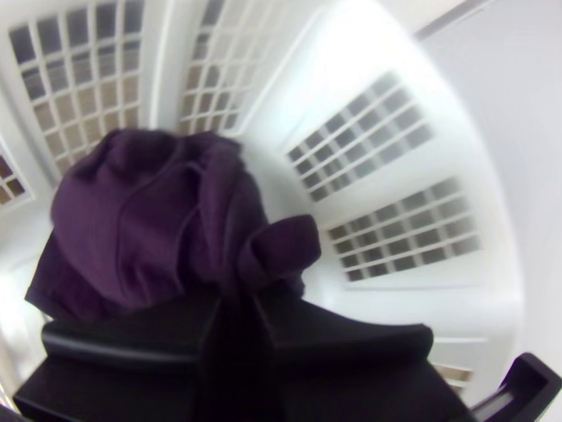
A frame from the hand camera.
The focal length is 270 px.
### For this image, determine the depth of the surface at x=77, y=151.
Its depth is about 0.209 meters.

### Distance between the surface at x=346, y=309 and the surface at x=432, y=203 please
approx 0.202 meters

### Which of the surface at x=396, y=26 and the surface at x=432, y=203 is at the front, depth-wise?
The surface at x=396, y=26, I think.

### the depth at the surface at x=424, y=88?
Close to 0.214 meters.

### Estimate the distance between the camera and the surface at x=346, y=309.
0.372 meters, roughly.

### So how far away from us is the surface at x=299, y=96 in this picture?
Close to 0.301 meters.

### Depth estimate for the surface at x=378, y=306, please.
I'd estimate 0.332 meters.

